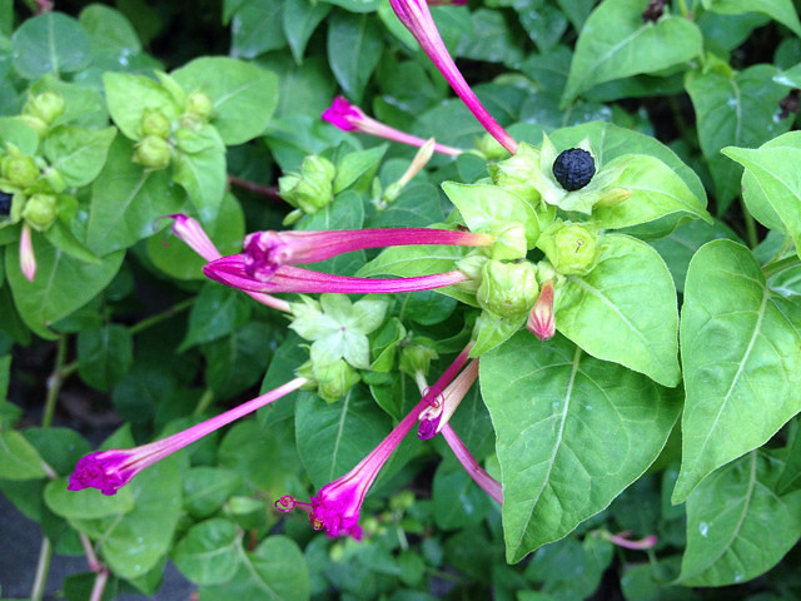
**Question:** Would you say the green flower bud near (508, 288) is wider than 0.021 meters?
**Answer:** no

**Question:** Can I get the width of the broad green leaf near (566, 435) (m)?
**Answer:** about 0.037 meters

**Question:** Depth reading at the curled flower tube near (150, 453) (m)?
**Answer:** about 0.178 meters

**Question:** Guess the length of the magenta flower near (341, 243). Answer in m.
**Answer:** about 0.037 meters

**Question:** What is the depth value of the long flower tube near (318, 279) (m)?
**Answer:** about 0.146 meters

**Question:** If I'm looking through this camera, how far away is the green flower bud near (508, 288) (m)?
**Answer:** about 0.150 meters

**Question:** How much does the long flower tube near (318, 279) measure along its longest side (m)?
**Answer:** about 0.042 meters

